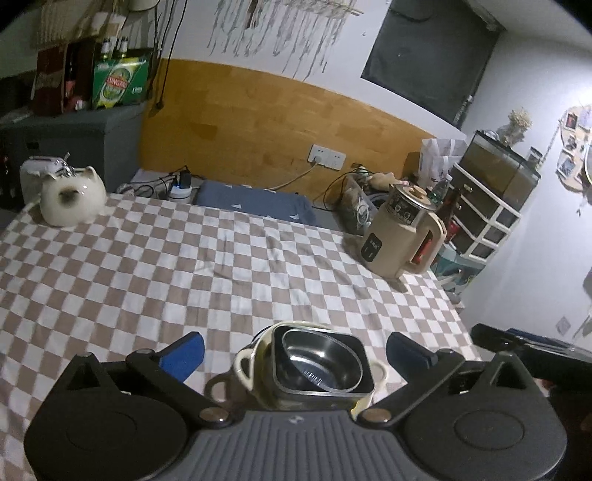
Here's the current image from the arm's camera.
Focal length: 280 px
Prompt: Range to the spot at <395, 323>? Use m.
Response: 0.579 metres.

Prompt: Range to the spot at <360, 248>? Use m.
Response: 0.725 metres.

Prompt: Range to the spot at <394, 297>? Use m.
Response: 0.648 metres.

Prompt: Range to the spot at <92, 96>? Use m.
Response: 0.641 metres.

Prompt: Range to the spot at <454, 136>? Use m.
Response: 1.208 metres.

Prompt: Range to the spot at <490, 300>? Use m.
Response: 1.021 metres.

